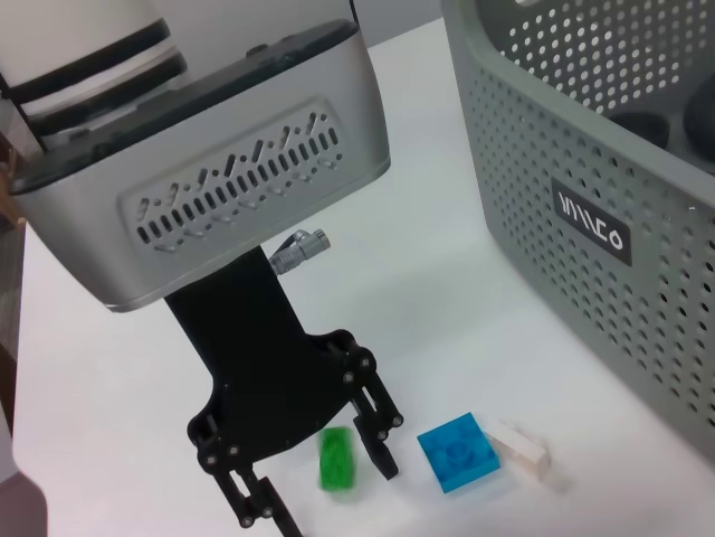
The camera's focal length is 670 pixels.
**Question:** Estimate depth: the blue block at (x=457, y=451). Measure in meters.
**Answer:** 0.340 m.

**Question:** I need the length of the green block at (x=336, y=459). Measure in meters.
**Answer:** 0.034 m.

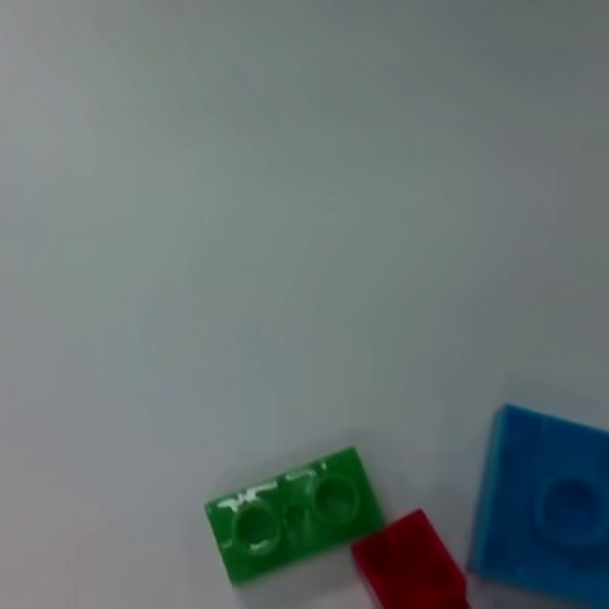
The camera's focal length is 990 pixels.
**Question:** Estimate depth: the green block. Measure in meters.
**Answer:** 0.188 m.

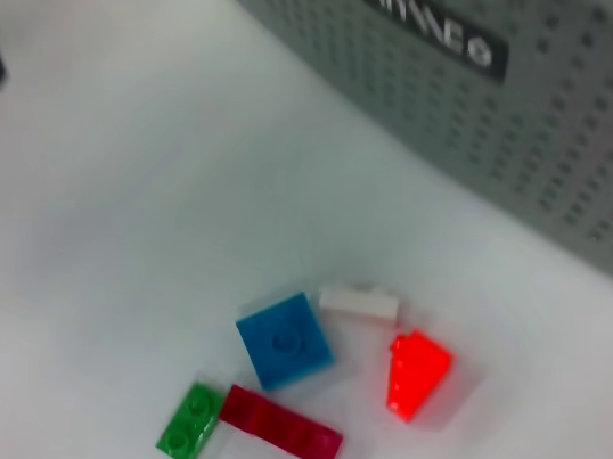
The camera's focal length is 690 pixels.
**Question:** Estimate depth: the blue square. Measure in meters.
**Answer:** 0.283 m.

